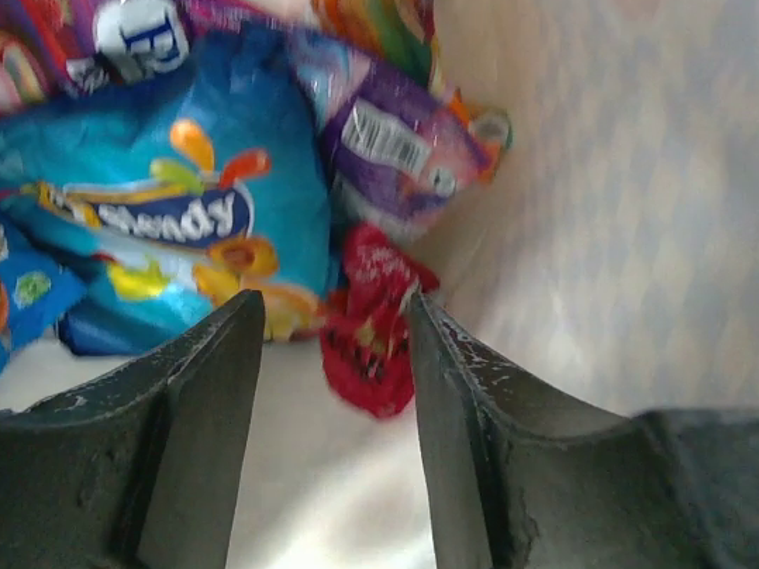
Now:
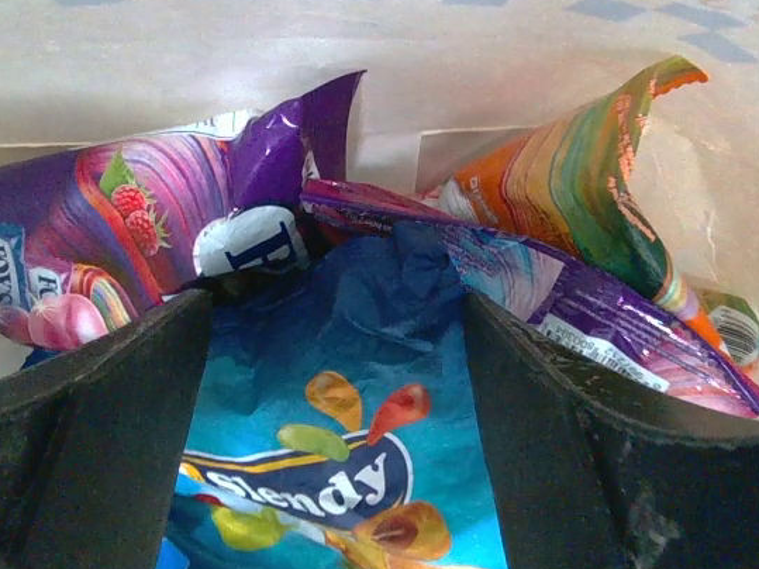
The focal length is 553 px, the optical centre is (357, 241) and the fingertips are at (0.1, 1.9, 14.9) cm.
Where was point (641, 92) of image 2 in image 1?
out of view
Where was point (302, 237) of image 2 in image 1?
[178, 32]
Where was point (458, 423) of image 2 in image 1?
[290, 183]
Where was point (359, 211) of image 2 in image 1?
[224, 12]
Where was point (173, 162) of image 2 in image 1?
out of view
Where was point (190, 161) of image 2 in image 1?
out of view
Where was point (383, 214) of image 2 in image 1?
[240, 16]
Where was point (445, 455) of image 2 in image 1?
[278, 205]
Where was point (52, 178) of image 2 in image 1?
out of view
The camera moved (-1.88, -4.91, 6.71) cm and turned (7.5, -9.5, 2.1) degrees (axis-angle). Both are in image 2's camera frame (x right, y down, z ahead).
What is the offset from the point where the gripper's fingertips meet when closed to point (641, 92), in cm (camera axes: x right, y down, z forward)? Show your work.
In image 1: out of view, so can't triangulate
Estimated depth ≈ 13.9 cm
Right of the camera = (x - centre x) · depth / focal length = (641 - 357) · 13.9 / 553 = 7.1 cm
Down from the camera = (y - centre y) · depth / focal length = (92 - 241) · 13.9 / 553 = -3.7 cm
From the fingertips = (right, down, depth) - fingertips = (7.1, -3.7, 13.9) - (0.1, 1.9, 14.9) = (7.0, -5.6, -1.0) cm
Between the fingers? no
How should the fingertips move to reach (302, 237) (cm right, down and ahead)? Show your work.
In image 1: (178, 32)
Lens distortion: small
Corrected for the turn = (178, 32) rotated by (-7.5, 9.5, -2.1) degrees = (274, 122)
Parallax in y = 122 - 237 = -115 px
Pixels from centre = 122 - 241 = -119 px
Depth = (focal length · move down - pixels from centre · move ahead) / parallax = (553 · (-4.91) - (-119) · 6.71) / (-115) = (-2715.23 - (-798.49)) / (-115) = -1916.74 / (-115) = 16.7 cm
Right of the camera = (x - centre x) · depth / focal length = (302 - 357) · 16.7 / 553 = -1.7 cm
Down from the camera = (y - centre y) · depth / focal length = (237 - 241) · 16.7 / 553 = -0.1 cm
From the fingertips = (right, down, depth) - fingertips = (-1.7, -0.1, 16.7) - (0.1, 1.9, 14.9) = (-1.8, -2.0, 1.8) cm
Between the fingers? no
